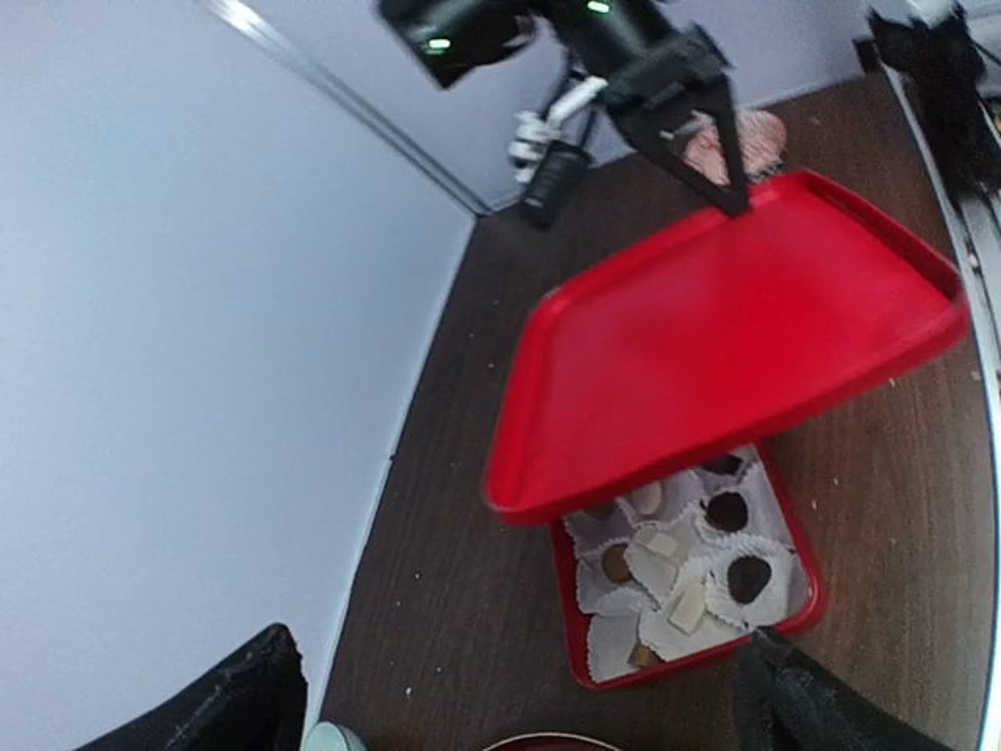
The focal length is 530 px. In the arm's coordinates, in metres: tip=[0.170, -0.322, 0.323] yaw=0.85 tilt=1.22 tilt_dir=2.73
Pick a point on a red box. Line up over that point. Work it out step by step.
Red box: at (724, 329)
Going straight down, the gripper lands at: (814, 695)
Error right in the image ≈ 0.040 m (measured in the arm's xy plane; from this camera angle, the point appears left of the landing spot)
Error up in the image ≈ 0.135 m
Image right, in the arm's axes = (cos(yaw), sin(yaw)) = (cos(0.85), sin(0.85)) = (0.660, 0.751)
Image up, in the arm's axes = (-sin(yaw), cos(yaw)) = (-0.751, 0.660)
Move = error right · image right + error up · image up = 0.040 · (0.660, 0.751) + 0.135 · (-0.751, 0.660) = (-0.075, 0.119) m
New position = tip + move = (0.170, -0.322) + (-0.075, 0.119) = (0.095, -0.203) m
Length of the move = √((-0.075)² + 0.119²) = 0.141 m
Lined up before moving (within 0.02 m)? 0.141 ≥ 0.02, so no
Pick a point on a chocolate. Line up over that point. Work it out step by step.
Chocolate: at (748, 574)
Going straight down, the gripper lands at: (814, 695)
Error right in the image ≈ -0.028 m
Error up in the image ≈ 0.094 m
Image right, in the arm's axes = (cos(yaw), sin(yaw)) = (cos(0.85), sin(0.85)) = (0.660, 0.751)
Image up, in the arm's axes = (-sin(yaw), cos(yaw)) = (-0.751, 0.660)
Move = error right · image right + error up · image up = -0.028 · (0.660, 0.751) + 0.094 · (-0.751, 0.660) = (-0.089, 0.041) m
New position = tip + move = (0.170, -0.322) + (-0.089, 0.041) = (0.081, -0.281) m
Length of the move = √((-0.089)² + 0.041²) = 0.098 m
Lined up before moving (within 0.02 m)? 0.098 ≥ 0.02, so no
